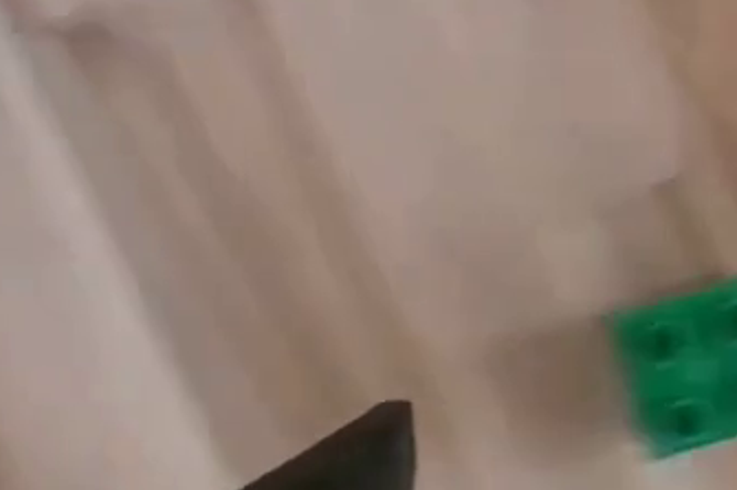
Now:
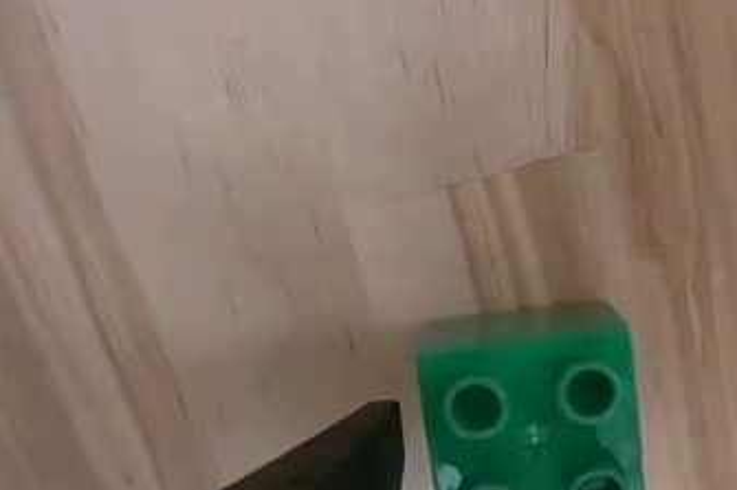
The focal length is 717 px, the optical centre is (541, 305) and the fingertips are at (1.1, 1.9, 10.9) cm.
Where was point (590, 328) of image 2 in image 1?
[728, 289]
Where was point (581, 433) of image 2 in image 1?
out of view
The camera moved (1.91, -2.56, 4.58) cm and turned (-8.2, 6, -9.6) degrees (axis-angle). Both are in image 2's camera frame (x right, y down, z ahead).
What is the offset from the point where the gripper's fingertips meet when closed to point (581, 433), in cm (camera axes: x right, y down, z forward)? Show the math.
Same point in image 1: out of view, so can't triangulate
Depth by eye ≈ 11.1 cm
Right of the camera = (x - centre x) × depth / focal length = (581 - 541) × 11.1 / 717 = 0.6 cm
Down from the camera = (y - centre y) × depth / focal length = (433 - 305) × 11.1 / 717 = 2.0 cm
From the fingertips = (right, down, depth) - fingertips = (0.6, 2.0, 11.1) - (1.1, 1.9, 10.9) = (-0.5, 0.1, 0.2) cm
Between the fingers? yes
